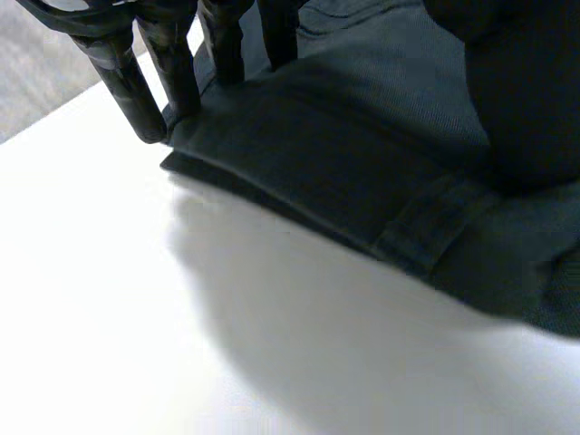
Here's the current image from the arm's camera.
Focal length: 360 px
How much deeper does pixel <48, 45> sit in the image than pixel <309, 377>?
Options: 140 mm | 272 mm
272 mm
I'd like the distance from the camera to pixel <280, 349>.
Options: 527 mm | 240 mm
240 mm
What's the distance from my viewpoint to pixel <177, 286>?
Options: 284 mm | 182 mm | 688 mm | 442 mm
284 mm
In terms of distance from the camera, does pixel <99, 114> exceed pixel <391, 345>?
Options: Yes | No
Yes
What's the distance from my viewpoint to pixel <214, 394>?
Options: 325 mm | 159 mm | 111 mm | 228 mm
228 mm
